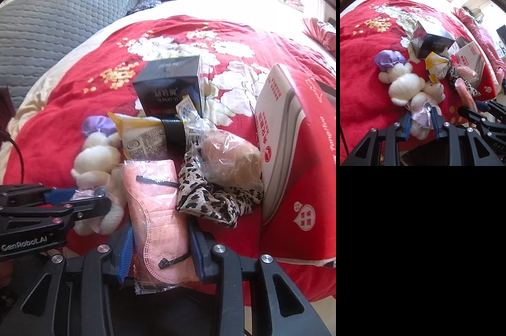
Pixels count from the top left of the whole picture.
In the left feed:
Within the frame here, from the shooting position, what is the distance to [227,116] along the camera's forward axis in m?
0.187

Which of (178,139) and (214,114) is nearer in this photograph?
(178,139)

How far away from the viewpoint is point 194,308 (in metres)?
0.114

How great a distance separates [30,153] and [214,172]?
31.9 cm

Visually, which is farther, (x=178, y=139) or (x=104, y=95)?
(x=104, y=95)

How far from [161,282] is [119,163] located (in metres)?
0.125

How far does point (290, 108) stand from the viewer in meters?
0.094

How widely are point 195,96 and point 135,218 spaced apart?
0.136 m

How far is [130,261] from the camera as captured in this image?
0.081 m

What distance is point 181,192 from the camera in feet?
0.352

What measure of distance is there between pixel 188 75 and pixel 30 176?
0.287m

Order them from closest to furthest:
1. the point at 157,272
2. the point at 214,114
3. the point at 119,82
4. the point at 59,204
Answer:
1. the point at 157,272
2. the point at 59,204
3. the point at 214,114
4. the point at 119,82

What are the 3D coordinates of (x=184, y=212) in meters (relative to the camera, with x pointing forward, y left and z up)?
(0.098, -0.011, -0.028)

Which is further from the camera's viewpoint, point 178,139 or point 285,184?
point 178,139

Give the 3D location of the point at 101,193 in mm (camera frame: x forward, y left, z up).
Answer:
(147, 65, -25)

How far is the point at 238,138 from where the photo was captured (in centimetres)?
11.7

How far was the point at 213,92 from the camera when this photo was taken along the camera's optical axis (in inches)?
8.32

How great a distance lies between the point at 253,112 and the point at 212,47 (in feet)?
0.767

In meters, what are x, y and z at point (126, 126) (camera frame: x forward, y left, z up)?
(0.147, 0.039, 0.040)

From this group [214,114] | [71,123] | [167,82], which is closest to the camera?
[167,82]

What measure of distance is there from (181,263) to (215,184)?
0.062 meters

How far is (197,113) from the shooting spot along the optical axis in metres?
0.162

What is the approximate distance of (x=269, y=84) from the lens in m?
0.124
